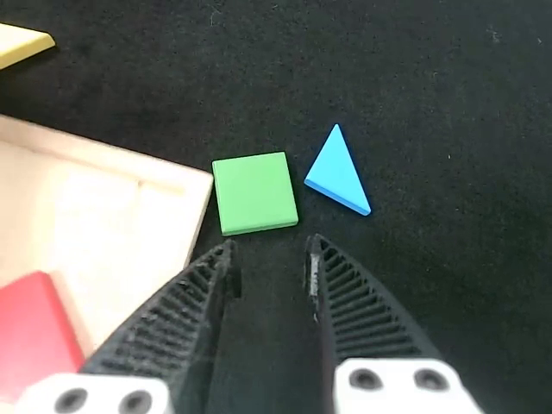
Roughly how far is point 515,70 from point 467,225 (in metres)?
0.101

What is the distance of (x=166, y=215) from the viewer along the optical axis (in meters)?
0.184

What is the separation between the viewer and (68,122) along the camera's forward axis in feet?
0.649

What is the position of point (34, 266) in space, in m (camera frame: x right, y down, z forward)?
(-0.105, 0.029, 0.175)

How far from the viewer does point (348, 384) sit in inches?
3.01

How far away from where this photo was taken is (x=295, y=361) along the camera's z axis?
0.168 m

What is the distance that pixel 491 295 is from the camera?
0.595 feet

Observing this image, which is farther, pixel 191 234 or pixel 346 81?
pixel 346 81

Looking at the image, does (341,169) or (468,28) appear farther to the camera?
(468,28)

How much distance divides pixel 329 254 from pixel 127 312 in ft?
0.314

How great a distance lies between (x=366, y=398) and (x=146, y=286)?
0.405 feet

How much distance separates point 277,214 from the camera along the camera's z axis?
179 millimetres

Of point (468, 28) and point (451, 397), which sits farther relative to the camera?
point (468, 28)

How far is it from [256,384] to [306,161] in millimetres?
105

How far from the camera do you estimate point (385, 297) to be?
0.106 m

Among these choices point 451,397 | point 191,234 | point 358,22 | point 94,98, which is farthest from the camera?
point 358,22

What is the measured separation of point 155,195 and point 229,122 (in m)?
0.053

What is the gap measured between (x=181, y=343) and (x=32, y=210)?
13.5cm

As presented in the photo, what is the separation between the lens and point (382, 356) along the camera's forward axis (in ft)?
0.292

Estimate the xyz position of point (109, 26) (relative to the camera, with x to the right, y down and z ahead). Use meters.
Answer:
(-0.089, -0.097, 0.217)

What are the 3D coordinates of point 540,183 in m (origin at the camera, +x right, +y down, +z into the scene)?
(0.137, -0.009, 0.201)

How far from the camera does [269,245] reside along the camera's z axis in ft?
0.601

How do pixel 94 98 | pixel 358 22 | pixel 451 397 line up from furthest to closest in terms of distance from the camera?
1. pixel 358 22
2. pixel 94 98
3. pixel 451 397
